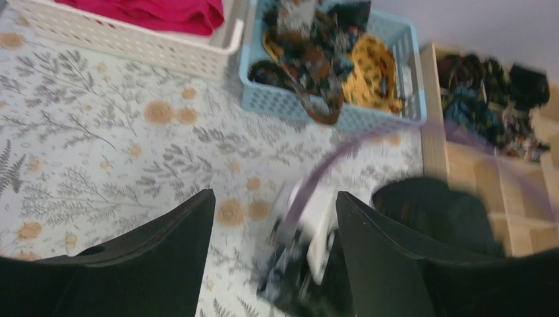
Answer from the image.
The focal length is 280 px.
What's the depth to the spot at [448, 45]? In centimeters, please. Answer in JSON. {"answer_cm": 57.8}
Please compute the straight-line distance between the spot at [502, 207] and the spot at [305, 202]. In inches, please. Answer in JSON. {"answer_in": 16.9}
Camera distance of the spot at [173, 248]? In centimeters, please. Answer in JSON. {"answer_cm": 9.2}
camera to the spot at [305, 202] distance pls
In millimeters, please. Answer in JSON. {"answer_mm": 235}
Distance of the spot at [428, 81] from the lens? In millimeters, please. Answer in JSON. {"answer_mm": 545}
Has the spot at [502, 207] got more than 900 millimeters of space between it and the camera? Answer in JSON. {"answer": false}
